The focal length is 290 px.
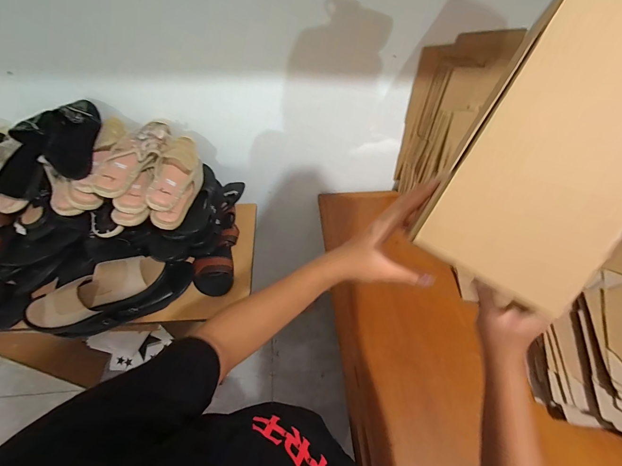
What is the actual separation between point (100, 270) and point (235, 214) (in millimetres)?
370

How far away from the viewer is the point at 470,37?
643mm

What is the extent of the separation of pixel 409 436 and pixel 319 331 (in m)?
0.89

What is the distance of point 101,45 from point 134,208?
50.1 centimetres

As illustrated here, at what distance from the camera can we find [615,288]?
647 millimetres

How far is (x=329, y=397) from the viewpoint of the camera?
4.244 ft

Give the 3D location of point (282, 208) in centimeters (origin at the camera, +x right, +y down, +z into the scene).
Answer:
(-10.0, -8.4, 100.3)

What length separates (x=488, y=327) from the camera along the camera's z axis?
311 millimetres

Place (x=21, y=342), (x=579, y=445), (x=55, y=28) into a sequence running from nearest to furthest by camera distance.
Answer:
(x=579, y=445)
(x=55, y=28)
(x=21, y=342)

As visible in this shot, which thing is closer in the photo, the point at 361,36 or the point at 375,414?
the point at 375,414

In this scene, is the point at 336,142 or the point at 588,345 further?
the point at 336,142

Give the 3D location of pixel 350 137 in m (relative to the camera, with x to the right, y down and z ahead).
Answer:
(0.120, -0.287, 0.875)

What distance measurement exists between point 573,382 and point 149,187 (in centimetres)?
94.8

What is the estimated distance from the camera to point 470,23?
624 mm

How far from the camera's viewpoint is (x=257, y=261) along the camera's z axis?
1047 mm

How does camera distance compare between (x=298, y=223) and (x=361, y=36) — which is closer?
(x=361, y=36)

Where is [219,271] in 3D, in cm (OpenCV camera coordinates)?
(-23.8, 10.0, 75.2)

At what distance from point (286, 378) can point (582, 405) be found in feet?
3.49

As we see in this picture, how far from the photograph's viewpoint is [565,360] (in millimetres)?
586

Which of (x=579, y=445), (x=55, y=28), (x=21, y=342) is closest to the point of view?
(x=579, y=445)

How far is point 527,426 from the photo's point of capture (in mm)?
292

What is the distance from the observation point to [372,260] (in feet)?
1.05

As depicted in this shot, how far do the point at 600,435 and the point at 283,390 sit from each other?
3.452 feet
